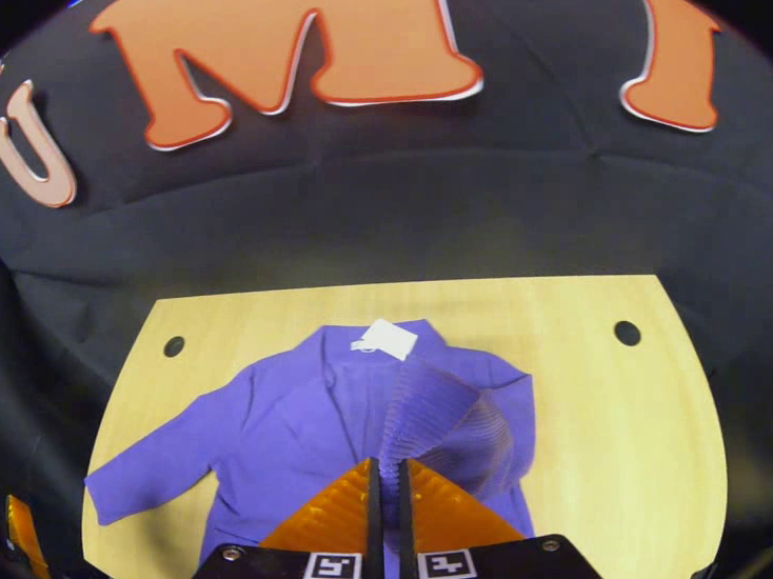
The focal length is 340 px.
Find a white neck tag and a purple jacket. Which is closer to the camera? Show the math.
White neck tag: at (383, 339), depth ≈ 50.5 cm
Purple jacket: at (291, 425), depth ≈ 42.1 cm
Compare the depths: 42.1 < 50.5
Closer: purple jacket
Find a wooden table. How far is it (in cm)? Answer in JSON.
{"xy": [617, 436], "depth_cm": 35.2}
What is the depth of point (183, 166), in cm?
30.6
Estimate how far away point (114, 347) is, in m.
0.663
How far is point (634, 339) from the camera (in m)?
0.449
